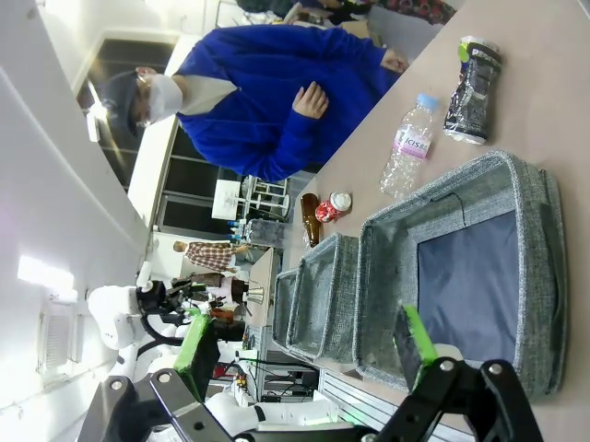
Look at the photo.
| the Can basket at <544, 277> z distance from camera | 8.7 in |
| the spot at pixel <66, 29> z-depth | 103.5 in |
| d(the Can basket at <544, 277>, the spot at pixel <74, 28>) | 173.8 in |
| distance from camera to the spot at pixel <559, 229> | 9.4 in |
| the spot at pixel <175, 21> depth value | 141.2 in |
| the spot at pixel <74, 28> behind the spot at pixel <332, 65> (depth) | 74.8 in |
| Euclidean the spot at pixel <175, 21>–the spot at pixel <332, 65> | 153.7 in |
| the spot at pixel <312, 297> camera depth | 31.6 in |
